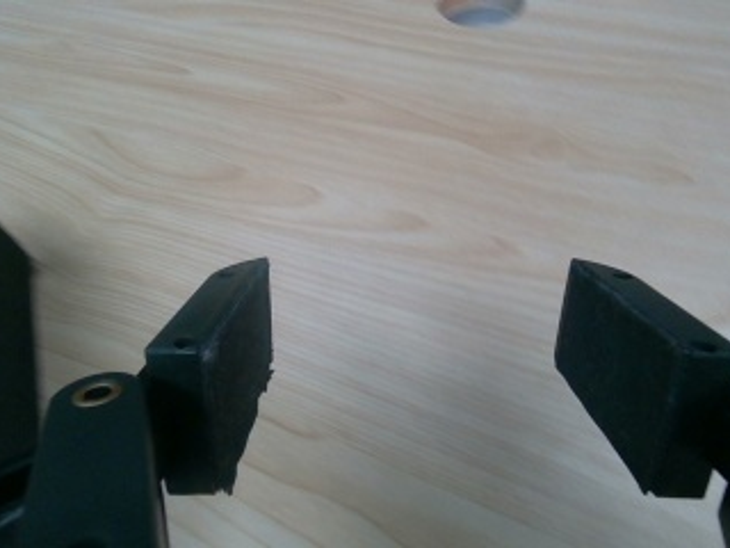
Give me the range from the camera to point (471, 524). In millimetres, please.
146 millimetres.
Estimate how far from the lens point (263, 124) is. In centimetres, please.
25.2 centimetres.
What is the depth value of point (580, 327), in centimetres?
10.4 centimetres.
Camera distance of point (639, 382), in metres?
0.081 metres.
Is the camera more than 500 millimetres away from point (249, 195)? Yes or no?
No.
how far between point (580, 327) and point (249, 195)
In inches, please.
6.4 inches.
